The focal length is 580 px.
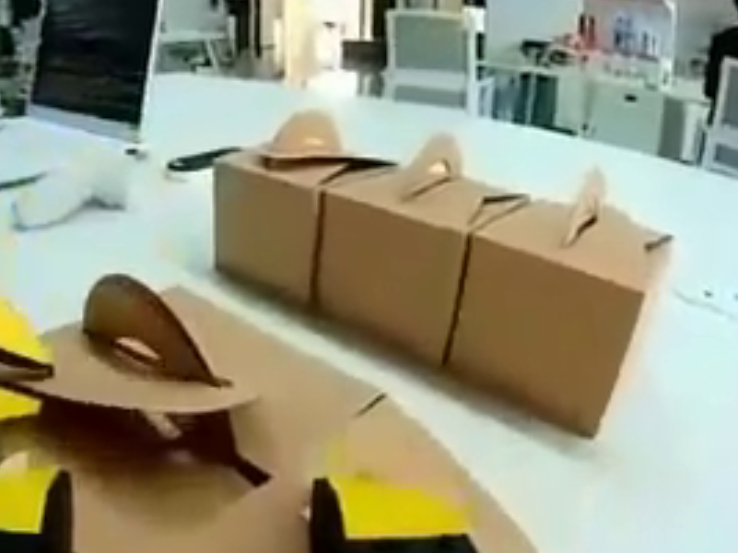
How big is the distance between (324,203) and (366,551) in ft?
0.88

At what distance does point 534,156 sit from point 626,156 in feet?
0.69

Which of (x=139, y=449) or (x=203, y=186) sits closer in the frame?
(x=139, y=449)

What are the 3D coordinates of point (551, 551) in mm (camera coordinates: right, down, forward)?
(81, 110, 211)

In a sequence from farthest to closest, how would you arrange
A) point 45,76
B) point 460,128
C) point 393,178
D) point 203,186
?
point 460,128
point 45,76
point 203,186
point 393,178

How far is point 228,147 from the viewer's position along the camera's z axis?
697 millimetres

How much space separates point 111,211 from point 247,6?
519.1 centimetres

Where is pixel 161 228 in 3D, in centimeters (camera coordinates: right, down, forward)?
(-17.7, -4.1, 47.7)

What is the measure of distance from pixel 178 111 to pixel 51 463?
0.97m

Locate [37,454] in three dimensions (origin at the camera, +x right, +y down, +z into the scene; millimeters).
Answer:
(-78, 47, 122)

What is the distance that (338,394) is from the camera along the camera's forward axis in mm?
161

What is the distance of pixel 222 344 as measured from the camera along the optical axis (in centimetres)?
17.6

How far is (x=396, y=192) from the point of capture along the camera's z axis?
0.34 m

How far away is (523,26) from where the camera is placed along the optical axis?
479.7 cm

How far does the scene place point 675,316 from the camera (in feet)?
1.33

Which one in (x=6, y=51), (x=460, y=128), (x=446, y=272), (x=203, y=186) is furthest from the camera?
(x=6, y=51)

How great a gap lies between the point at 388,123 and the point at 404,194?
2.351ft

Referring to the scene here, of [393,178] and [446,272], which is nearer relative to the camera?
[446,272]

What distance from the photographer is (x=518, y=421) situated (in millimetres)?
288

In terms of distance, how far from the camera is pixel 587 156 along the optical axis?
896 millimetres

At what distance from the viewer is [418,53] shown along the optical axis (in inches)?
104.84

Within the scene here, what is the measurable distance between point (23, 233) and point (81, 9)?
1.543ft
